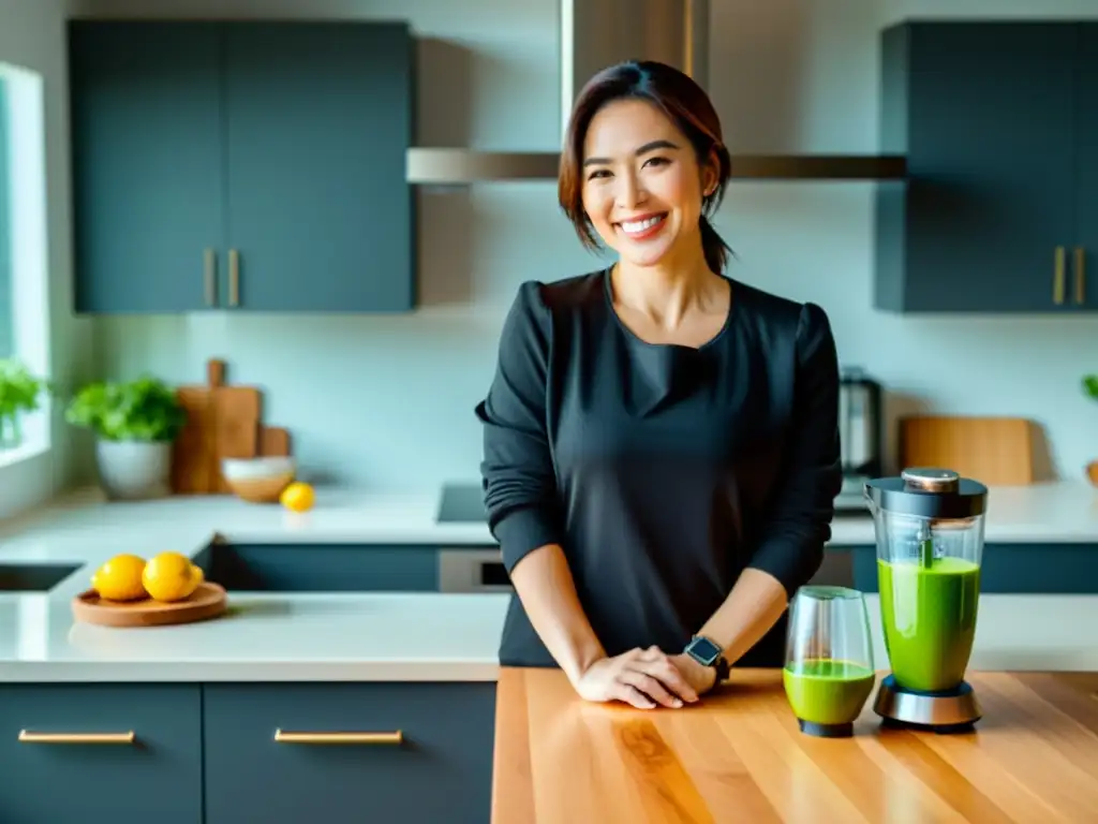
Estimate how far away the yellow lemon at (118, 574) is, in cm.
256.4
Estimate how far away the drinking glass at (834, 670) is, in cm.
176.2
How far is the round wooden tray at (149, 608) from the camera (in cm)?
253.5
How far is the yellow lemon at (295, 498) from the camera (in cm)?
395.9
